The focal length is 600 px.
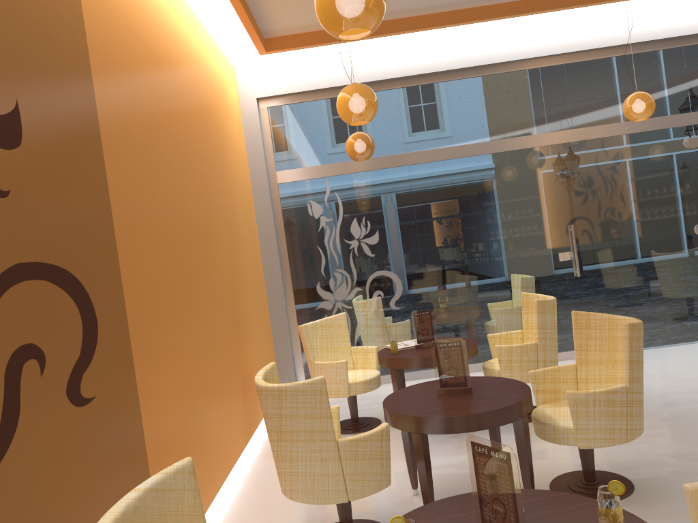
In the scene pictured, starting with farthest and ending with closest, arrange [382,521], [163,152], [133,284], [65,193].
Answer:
[163,152] > [382,521] > [133,284] > [65,193]

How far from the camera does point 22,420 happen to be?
204 centimetres

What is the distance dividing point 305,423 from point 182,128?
8.25 ft

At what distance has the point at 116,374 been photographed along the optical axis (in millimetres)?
2807

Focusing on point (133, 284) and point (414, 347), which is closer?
point (133, 284)

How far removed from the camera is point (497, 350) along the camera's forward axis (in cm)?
493

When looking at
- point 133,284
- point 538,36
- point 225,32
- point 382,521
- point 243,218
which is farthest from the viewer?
point 538,36

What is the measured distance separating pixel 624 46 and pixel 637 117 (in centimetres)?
146

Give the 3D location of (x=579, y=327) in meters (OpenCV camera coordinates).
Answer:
(1.50, 0.43, 3.94)

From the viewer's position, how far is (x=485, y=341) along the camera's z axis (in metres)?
7.05

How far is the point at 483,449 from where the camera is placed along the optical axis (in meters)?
1.78

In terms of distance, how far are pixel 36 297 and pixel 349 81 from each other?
5329mm

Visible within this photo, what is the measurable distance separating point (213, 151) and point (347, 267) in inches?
92.4

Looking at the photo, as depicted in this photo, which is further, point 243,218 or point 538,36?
point 538,36

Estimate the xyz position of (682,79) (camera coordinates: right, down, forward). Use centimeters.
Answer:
(381, -208, 691)

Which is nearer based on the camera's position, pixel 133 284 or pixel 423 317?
pixel 133 284

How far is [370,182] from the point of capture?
7045 mm

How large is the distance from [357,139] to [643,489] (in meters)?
3.88

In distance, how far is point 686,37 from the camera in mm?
6890

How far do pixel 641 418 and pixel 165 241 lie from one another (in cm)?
298

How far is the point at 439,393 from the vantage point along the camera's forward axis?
143 inches

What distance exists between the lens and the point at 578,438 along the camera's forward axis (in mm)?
3339

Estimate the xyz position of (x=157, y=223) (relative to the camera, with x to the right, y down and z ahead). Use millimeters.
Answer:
(-1154, -232, 3649)
